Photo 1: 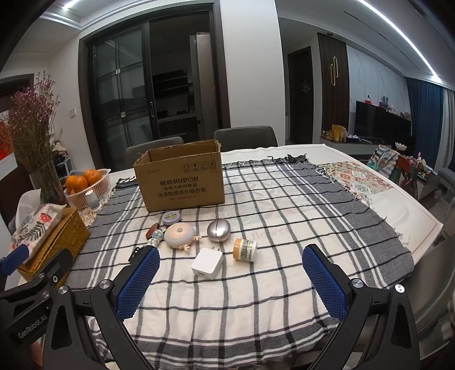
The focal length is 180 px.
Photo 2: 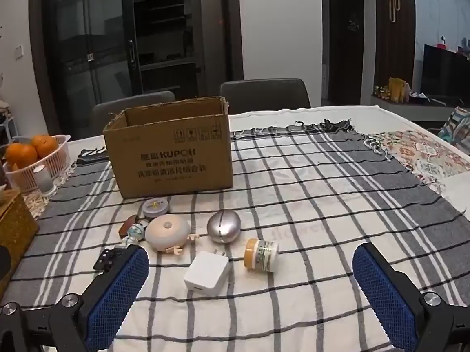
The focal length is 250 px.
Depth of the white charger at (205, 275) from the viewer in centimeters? 28.9 cm.
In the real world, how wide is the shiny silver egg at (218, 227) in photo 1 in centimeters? 5.1 cm
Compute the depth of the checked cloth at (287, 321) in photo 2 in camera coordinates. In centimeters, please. Roughly 25.0 cm.
